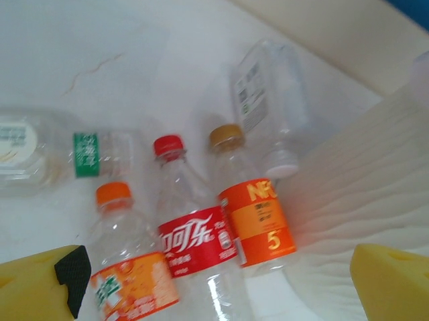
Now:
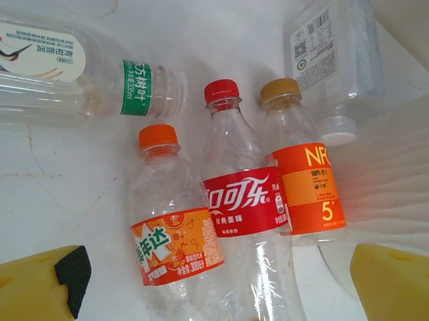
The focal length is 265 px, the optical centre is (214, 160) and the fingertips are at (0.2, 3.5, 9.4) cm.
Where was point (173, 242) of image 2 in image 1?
[123, 288]
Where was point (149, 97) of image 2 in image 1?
[98, 161]
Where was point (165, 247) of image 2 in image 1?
[116, 294]
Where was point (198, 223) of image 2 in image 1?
[148, 268]
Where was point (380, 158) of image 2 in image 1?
[316, 184]
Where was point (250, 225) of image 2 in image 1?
[197, 263]
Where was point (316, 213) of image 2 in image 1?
[262, 244]
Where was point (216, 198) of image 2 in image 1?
[167, 242]
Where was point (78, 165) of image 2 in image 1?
[42, 228]
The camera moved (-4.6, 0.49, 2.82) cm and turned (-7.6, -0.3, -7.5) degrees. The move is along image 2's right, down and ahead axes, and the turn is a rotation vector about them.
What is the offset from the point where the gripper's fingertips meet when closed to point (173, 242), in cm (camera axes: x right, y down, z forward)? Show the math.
Match in image 1: (123, 288)
Lens distortion: small
Corrected for the turn = (123, 288) rotated by (7.6, 0.3, 7.5) degrees = (116, 235)
Disparity in x = 116 - 173 = -57 px
Pixels from centre = 116 - 214 = -98 px
Depth = (focal length * move right - pixels from centre * move ahead) / disparity = (265 * (-4.6) - (-98) * 2.82) / (-57) = (-1219 - (-276.36)) / (-57) = -942.64 / (-57) = 16.5 cm
Right of the camera = (x - centre x) * depth / focal length = (173 - 214) * 16.5 / 265 = -2.6 cm
Down from the camera = (y - centre y) * depth / focal length = (242 - 160) * 16.5 / 265 = 5.1 cm
From the fingertips = (right, down, depth) - fingertips = (-2.6, 5.1, 16.5) - (0.2, 3.5, 9.4) = (-2.8, 1.6, 7.1) cm
Between the fingers? no
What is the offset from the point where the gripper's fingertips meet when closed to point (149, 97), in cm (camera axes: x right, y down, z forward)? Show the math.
Match in image 1: (98, 161)
Lens distortion: small
Corrected for the turn = (98, 161) rotated by (7.6, 0.3, 7.5) degrees = (101, 111)
Disparity in x = 101 - 149 = -48 px
Pixels from centre = 101 - 214 = -113 px
Depth = (focal length * move right - pixels from centre * move ahead) / disparity = (265 * (-4.6) - (-113) * 2.82) / (-48) = (-1219 - (-318.66)) / (-48) = -900.34 / (-48) = 18.8 cm
Right of the camera = (x - centre x) * depth / focal length = (149 - 214) * 18.8 / 265 = -4.6 cm
Down from the camera = (y - centre y) * depth / focal length = (97 - 160) * 18.8 / 265 = -4.5 cm
From the fingertips = (right, down, depth) - fingertips = (-4.6, -4.5, 18.8) - (0.2, 3.5, 9.4) = (-4.8, -8.0, 9.4) cm
Between the fingers? no
